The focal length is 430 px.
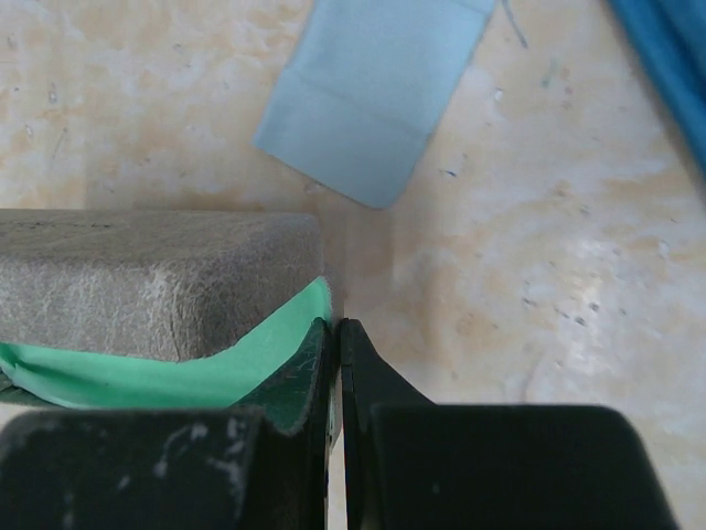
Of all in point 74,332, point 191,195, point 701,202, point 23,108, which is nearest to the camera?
point 74,332

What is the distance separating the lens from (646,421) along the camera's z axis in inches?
6.50

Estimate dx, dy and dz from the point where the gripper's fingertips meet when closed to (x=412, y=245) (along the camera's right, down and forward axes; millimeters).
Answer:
(29, -30, 34)

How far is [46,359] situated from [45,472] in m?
0.192

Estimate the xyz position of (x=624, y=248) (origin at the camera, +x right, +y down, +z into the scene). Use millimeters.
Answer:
(103, -7, 162)

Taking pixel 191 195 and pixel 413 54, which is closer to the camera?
pixel 413 54

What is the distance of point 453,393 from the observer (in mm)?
184

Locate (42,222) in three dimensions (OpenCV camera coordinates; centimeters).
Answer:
(-9.6, -1.4, 13.2)

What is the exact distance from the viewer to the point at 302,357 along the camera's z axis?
10.6 cm

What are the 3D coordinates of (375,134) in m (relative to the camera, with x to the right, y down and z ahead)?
(0.010, -0.056, 0.181)

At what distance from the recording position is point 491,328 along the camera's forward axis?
17.7cm

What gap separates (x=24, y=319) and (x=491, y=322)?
0.504 ft

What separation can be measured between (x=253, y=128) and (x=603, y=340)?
17.3 centimetres

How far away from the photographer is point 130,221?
133 mm

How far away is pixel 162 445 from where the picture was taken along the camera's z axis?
0.104 feet

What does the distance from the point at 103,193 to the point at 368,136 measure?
5.61 inches

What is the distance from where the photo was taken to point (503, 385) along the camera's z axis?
0.178 m

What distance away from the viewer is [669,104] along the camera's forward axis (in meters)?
0.148

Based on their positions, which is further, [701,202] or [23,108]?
[23,108]

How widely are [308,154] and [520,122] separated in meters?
0.088

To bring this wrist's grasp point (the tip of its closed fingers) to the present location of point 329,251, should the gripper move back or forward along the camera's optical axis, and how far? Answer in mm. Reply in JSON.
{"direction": "forward", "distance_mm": 44}

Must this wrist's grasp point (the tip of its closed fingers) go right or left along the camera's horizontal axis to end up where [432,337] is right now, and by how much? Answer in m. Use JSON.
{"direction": "right", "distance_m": 0.038}

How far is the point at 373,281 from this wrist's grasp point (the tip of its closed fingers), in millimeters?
44

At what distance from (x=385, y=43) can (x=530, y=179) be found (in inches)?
3.17

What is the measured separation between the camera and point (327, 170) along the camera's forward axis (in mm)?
188

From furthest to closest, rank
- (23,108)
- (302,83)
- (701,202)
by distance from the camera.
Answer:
(23,108), (302,83), (701,202)

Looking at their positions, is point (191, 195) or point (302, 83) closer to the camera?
point (302, 83)
